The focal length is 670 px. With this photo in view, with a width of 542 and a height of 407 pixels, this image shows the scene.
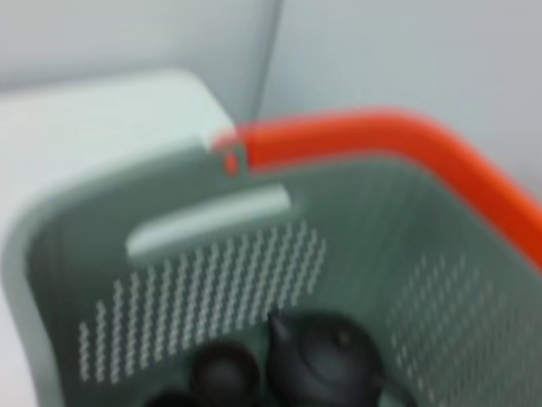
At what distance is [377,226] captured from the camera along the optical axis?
0.438 meters

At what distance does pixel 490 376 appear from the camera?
0.414 meters

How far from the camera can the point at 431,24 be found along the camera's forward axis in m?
0.578

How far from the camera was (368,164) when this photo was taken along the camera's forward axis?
405 millimetres

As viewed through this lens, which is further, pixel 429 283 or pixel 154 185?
pixel 429 283

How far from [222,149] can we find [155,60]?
1.299 feet

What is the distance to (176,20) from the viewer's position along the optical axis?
68.7cm

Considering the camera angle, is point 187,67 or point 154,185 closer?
point 154,185

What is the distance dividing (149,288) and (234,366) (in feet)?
0.361

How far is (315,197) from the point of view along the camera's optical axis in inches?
15.95

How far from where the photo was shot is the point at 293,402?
43.4 centimetres

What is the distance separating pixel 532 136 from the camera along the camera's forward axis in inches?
20.41

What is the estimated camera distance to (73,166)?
0.596 m

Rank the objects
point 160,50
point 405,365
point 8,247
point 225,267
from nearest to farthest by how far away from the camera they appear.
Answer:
point 8,247, point 225,267, point 405,365, point 160,50

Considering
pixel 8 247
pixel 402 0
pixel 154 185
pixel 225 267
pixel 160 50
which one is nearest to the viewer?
pixel 8 247

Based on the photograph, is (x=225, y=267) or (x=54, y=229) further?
(x=225, y=267)

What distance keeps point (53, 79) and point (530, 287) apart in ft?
1.595

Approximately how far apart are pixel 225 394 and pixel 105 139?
29.3 cm

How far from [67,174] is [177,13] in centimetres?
20.9

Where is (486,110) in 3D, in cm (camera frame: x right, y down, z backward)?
(17.6, -7.6, -55.5)

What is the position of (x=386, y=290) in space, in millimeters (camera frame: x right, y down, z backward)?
(81, 61, -470)

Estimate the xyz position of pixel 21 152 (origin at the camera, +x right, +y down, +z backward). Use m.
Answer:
(-0.220, -0.045, -0.595)

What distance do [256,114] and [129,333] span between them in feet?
1.643
